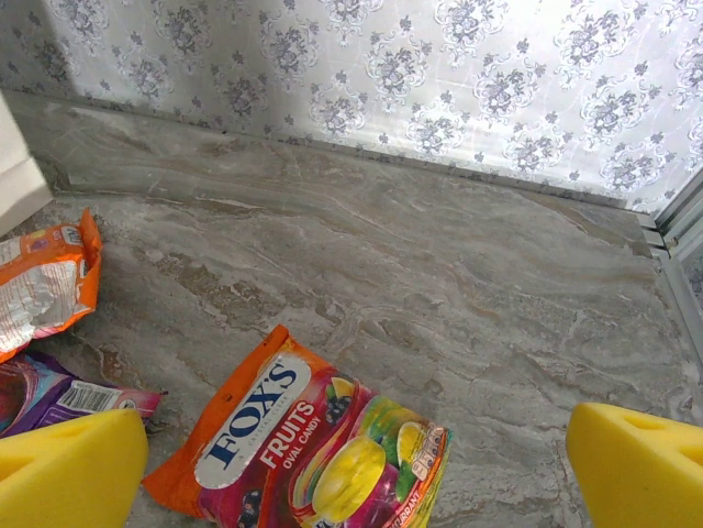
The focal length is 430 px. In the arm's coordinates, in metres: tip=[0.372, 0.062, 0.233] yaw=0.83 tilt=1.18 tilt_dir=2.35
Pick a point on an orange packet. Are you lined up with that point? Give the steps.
Orange packet: at (44, 281)
Where the gripper would land if it went straight down: below the picture
Error right in the picture ≈ -0.206 m
Error up in the picture ≈ 0.163 m
Picture right, in the arm's axes = (cos(yaw), sin(yaw)) = (cos(0.83), sin(0.83)) = (0.675, 0.738)
Picture up, in the arm's axes = (-sin(yaw), cos(yaw)) = (-0.738, 0.675)
Move = error right × picture right + error up × picture up = -0.206 × (0.675, 0.738) + 0.163 × (-0.738, 0.675) = (-0.259, -0.042) m
Target = tip + move = (0.372, 0.062) + (-0.259, -0.042) = (0.113, 0.020) m
Distance to move = √((-0.259)² + (-0.042)²) = 0.262 m
Lined up (within 0.02 m)? 0.262 ≥ 0.02, so no
